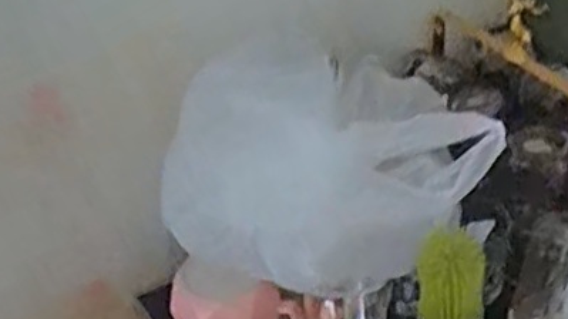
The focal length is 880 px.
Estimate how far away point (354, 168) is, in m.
0.622
